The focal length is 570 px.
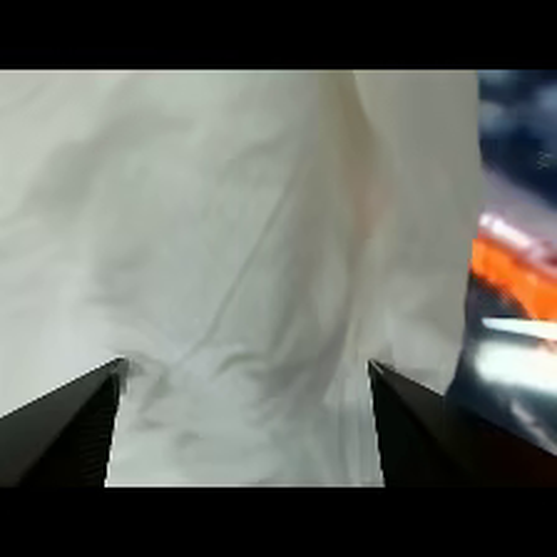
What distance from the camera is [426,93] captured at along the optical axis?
0.374ft

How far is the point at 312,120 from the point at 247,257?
0.125 ft

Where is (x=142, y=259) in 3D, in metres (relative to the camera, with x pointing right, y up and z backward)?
(-0.027, 0.014, -0.159)

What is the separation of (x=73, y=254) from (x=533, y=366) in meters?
0.124

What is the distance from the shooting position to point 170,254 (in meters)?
0.156

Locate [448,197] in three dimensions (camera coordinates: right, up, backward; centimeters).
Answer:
(4.5, 2.4, -12.3)

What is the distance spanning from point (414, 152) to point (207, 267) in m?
0.060

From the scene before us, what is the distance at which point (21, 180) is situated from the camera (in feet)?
0.531

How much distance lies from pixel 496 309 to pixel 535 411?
0.028 meters

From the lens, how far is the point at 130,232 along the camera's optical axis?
0.158m

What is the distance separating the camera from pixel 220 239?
15.0 centimetres

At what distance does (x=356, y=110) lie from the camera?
12.3cm

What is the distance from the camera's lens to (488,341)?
0.135m

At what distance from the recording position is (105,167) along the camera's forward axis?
0.509 ft

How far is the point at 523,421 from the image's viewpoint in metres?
0.140

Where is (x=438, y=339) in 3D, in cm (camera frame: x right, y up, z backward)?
(5.0, -0.8, -14.3)

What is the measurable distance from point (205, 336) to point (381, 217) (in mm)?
57

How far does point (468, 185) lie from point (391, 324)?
4.2cm
